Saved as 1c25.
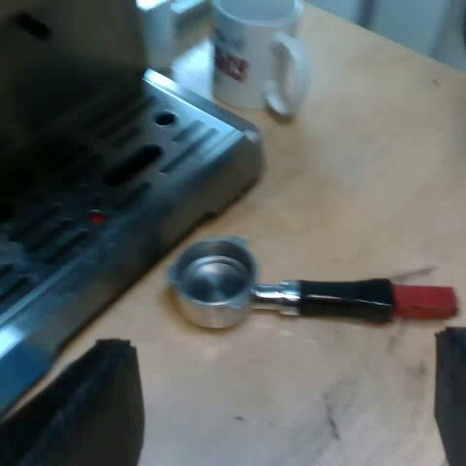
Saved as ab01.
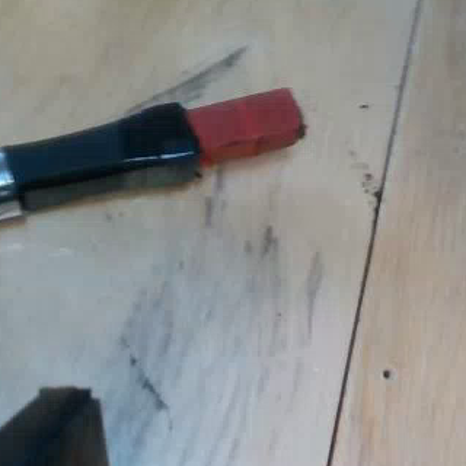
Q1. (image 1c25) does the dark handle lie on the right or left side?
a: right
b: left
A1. a: right

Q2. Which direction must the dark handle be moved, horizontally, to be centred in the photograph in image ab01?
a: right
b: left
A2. a: right

